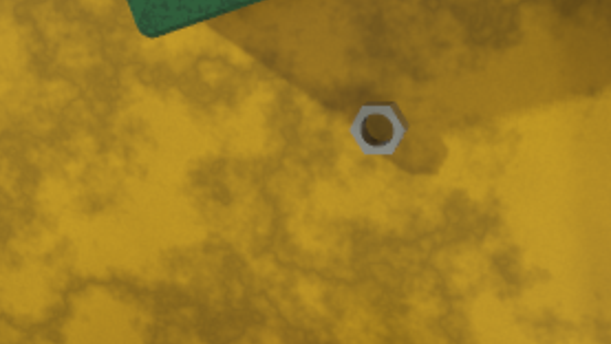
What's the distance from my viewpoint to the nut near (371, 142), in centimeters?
Roughly 21.8 centimeters.
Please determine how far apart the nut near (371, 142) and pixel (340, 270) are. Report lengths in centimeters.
Roughly 3.0 centimeters.
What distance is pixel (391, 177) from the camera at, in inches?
Roughly 8.7 inches.
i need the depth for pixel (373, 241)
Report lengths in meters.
Roughly 0.227 meters.
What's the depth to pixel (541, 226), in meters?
Roughly 0.216 meters.
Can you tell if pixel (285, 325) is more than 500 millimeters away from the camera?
No.
